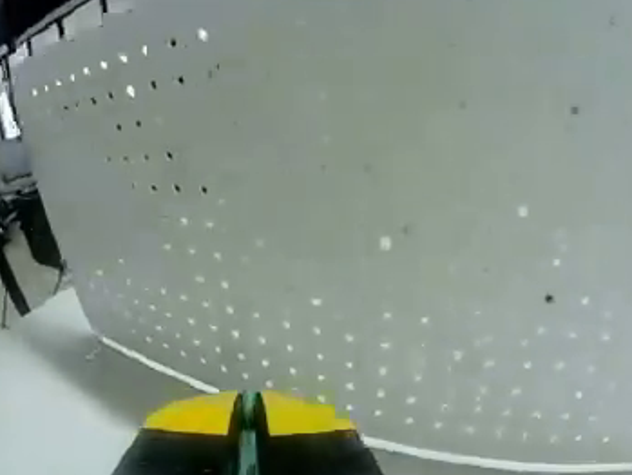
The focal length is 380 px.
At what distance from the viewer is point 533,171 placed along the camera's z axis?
0.17m

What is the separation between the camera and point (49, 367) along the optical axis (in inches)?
15.86

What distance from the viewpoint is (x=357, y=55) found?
7.08 inches

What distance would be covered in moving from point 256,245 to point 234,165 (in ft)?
0.19

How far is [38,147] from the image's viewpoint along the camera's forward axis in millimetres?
329

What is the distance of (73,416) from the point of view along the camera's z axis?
334 mm

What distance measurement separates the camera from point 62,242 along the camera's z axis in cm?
39.1

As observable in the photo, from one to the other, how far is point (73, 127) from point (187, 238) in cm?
15.6

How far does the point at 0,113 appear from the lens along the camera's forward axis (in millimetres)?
4024

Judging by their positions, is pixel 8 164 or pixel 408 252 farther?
pixel 8 164

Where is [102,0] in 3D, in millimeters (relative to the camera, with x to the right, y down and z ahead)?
(-2481, -2898, 3470)

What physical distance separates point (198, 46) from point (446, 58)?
0.483 feet

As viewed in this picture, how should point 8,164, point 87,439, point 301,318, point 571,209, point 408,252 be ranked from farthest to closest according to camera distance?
point 8,164
point 87,439
point 301,318
point 408,252
point 571,209

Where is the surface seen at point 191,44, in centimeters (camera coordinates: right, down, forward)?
(-7.5, -12.1, 20.9)

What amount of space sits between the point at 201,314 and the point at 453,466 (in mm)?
269

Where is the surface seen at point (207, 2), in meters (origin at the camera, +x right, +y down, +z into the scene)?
(-0.060, -0.140, 0.192)

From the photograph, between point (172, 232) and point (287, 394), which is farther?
point (287, 394)

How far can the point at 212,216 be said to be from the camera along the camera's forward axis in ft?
0.88

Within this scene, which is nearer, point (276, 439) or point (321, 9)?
point (276, 439)

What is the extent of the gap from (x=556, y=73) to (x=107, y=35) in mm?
294

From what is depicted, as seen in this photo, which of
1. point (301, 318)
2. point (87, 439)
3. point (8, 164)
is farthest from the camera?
point (8, 164)

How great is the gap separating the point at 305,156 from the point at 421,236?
0.08 meters

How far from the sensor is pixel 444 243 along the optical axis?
0.691 ft
